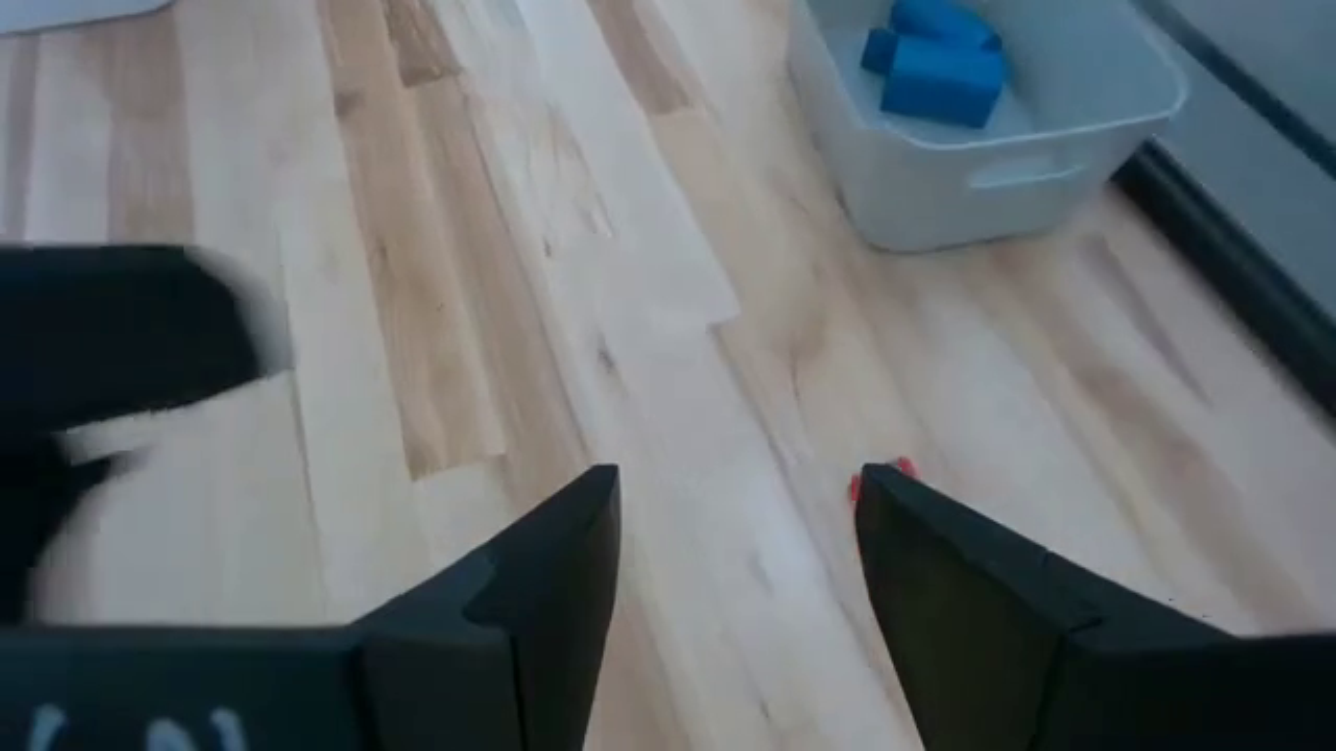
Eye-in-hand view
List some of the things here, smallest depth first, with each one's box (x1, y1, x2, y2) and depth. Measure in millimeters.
translucent plastic bin: [789, 0, 1186, 252]; 345 mm
blue block: [881, 35, 1008, 127]; 373 mm
blue block: [860, 27, 898, 75]; 401 mm

